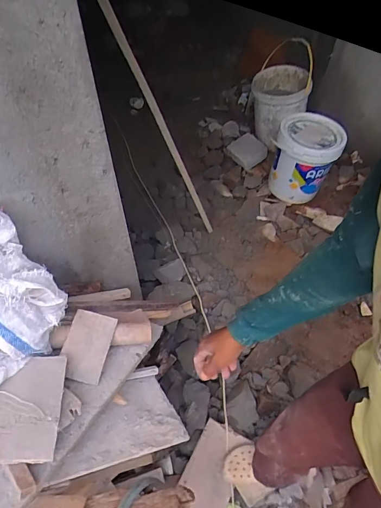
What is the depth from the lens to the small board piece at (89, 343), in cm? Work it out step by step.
Opposite edges: (97, 313), (75, 381)
True size across the view ≈ 18.3 cm
Size in pixels = √((97 - 75)² + (381 - 313)²) = 71 px
Focal length ≈ 360 px
Distance = focal length × true size / size in pixels = 360 × 18.3 / 71 = 92.8 cm
